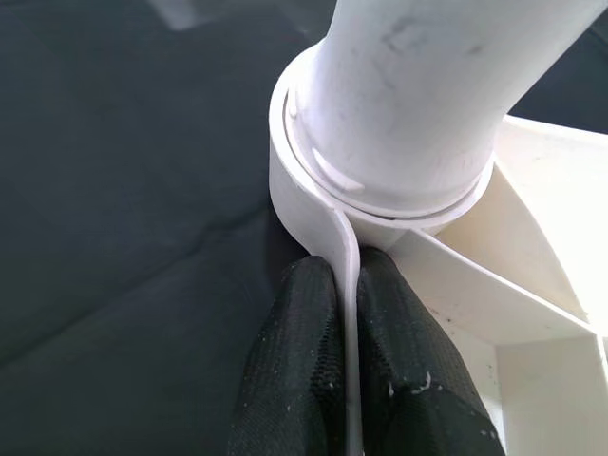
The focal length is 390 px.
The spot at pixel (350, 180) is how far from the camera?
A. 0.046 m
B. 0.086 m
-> B
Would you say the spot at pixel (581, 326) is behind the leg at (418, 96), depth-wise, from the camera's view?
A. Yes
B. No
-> A
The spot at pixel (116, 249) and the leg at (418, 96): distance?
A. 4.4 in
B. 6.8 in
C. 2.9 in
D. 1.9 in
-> A
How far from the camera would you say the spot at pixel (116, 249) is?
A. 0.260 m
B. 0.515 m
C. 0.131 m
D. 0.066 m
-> C
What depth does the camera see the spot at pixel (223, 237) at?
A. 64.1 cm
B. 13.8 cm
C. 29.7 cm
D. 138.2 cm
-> B
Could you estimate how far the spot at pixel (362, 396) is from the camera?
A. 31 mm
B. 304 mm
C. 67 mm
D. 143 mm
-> C
